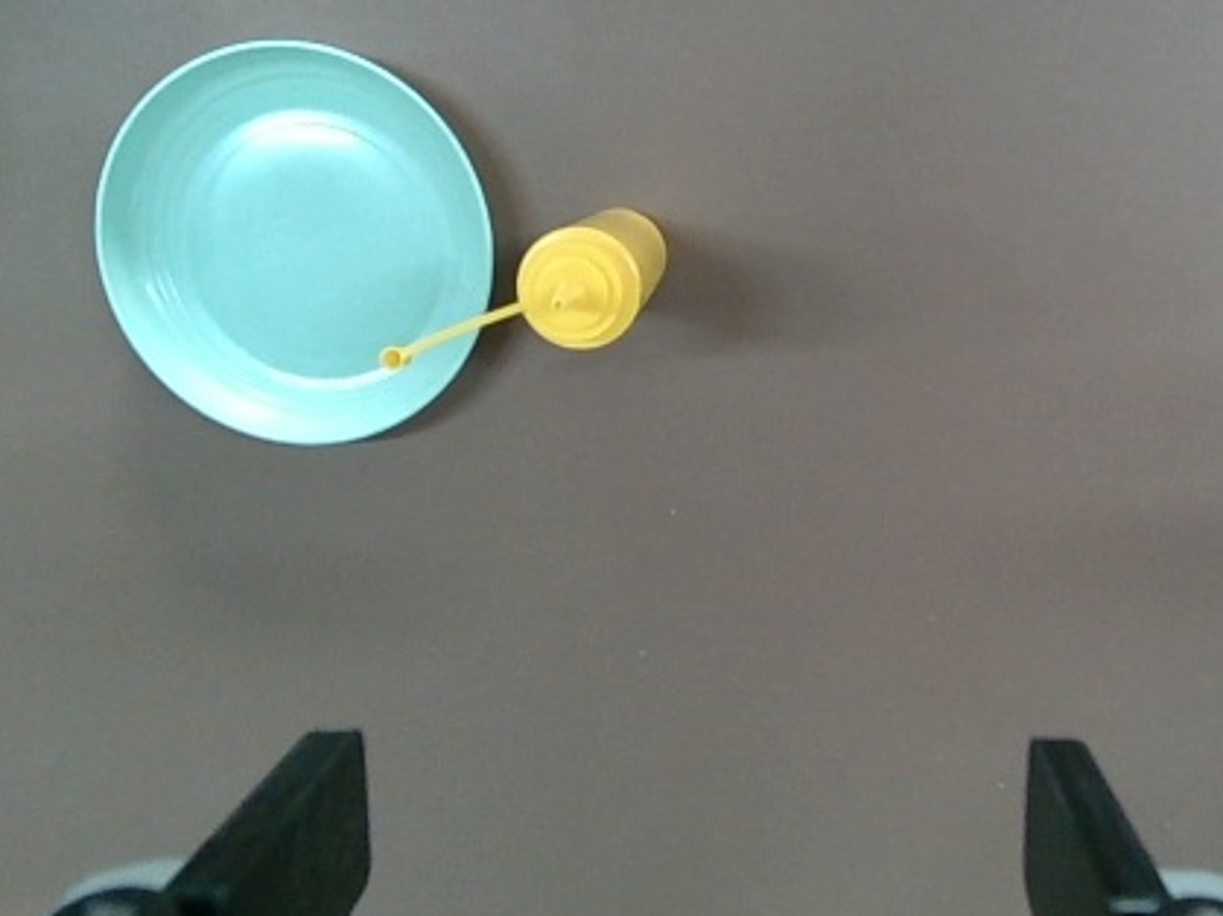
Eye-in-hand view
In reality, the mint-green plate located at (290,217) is 196mm wide.
